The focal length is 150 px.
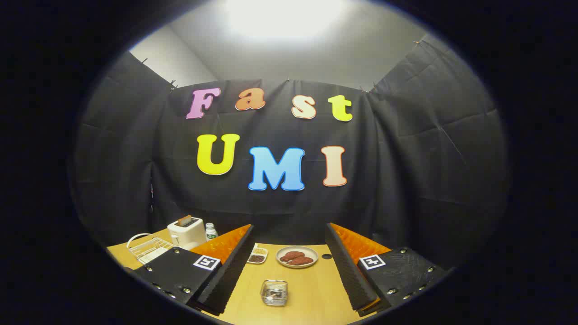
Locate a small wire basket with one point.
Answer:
[274,292]

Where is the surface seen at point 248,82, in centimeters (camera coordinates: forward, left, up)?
(96.3, 35.5, 79.1)

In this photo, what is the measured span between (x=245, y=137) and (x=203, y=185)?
1.463 feet

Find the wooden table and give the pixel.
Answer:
(316, 289)

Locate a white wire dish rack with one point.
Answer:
(148,248)

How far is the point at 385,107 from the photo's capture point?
84.7 centimetres

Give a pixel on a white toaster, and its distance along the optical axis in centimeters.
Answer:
[186,231], 44.9 centimeters

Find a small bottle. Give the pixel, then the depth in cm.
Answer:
(210,231), 49.7 cm

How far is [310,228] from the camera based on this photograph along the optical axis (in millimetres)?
836

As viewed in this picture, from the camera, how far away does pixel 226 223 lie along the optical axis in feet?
2.649

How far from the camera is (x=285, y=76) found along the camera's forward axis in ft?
4.785

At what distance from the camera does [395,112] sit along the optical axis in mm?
763

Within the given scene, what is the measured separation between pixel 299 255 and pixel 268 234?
330 mm

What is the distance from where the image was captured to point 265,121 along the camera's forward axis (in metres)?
0.928

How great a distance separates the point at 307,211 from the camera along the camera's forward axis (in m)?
0.855

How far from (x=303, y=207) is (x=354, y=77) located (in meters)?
1.803

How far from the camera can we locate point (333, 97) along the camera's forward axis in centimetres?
100.4

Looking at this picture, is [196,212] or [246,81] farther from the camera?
[246,81]

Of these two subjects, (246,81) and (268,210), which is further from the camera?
(246,81)

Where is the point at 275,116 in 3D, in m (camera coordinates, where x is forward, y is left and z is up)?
(0.940, 0.115, 0.406)

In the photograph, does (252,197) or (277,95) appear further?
(277,95)

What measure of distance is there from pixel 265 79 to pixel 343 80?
3.346 feet
